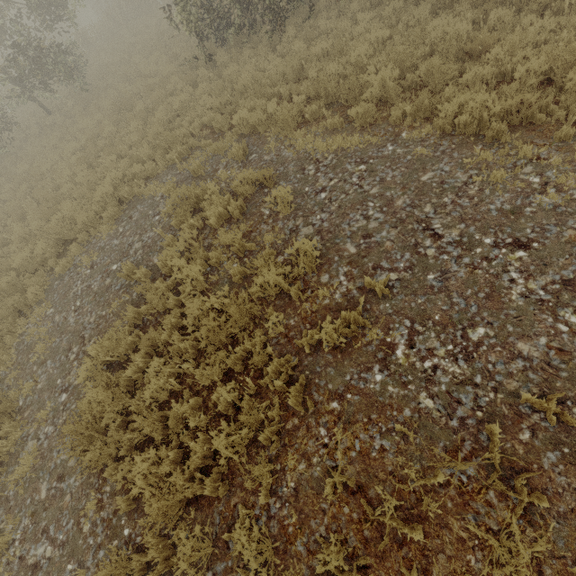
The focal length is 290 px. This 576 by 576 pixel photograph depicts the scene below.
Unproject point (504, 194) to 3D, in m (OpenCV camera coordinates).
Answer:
(3.63, -1.56, 4.83)

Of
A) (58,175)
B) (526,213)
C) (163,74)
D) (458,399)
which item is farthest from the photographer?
(163,74)

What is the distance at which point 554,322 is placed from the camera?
3693mm

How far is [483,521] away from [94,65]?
2948 centimetres

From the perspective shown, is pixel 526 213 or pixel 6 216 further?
pixel 6 216

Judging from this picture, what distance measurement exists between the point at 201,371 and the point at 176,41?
60.4 ft

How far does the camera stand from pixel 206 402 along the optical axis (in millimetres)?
4879

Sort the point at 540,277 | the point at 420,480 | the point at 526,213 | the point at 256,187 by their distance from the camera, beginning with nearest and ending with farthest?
the point at 420,480 < the point at 540,277 < the point at 526,213 < the point at 256,187

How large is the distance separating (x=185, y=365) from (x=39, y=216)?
1018 cm

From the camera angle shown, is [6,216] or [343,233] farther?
[6,216]

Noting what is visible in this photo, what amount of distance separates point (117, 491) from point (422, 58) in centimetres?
1123

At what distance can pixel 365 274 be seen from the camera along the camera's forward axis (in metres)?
5.02

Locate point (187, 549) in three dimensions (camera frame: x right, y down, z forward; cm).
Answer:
(-123, 321, 353)

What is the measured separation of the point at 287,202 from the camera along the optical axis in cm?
669

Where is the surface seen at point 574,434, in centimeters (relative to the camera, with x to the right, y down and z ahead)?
(311, 159, 313)

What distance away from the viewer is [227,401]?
14.9ft

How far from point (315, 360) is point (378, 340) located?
1.02m

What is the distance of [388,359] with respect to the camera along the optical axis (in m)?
4.19

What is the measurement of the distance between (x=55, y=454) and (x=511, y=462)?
737 centimetres

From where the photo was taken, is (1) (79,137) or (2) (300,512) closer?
(2) (300,512)

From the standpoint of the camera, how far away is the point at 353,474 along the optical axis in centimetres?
365

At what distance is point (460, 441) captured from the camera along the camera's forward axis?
11.3 ft

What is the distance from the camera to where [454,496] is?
3221mm
